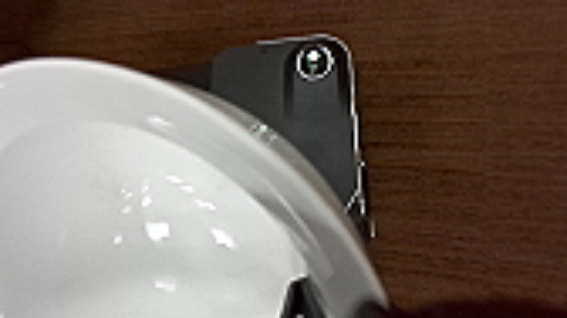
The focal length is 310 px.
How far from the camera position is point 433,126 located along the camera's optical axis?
576 millimetres

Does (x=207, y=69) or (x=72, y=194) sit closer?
(x=72, y=194)

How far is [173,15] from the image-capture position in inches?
36.13

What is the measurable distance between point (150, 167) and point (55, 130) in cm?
4.8

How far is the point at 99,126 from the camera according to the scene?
0.146 m

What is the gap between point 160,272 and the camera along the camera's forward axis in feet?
0.522

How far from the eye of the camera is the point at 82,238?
0.158 meters

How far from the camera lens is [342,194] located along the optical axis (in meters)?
0.470

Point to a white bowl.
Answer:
[146, 204]

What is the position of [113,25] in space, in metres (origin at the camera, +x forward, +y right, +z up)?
(0.994, -0.554, 0.436)

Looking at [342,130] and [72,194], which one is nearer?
[72,194]

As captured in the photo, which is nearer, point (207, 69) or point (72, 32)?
point (207, 69)

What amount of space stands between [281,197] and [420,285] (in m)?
0.649

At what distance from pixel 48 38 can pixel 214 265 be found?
120.5cm

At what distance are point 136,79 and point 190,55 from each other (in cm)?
66.1

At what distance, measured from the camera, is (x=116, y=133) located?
148mm

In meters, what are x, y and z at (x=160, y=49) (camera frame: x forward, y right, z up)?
(0.802, -0.322, 0.289)

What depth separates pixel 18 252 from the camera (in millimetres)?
153
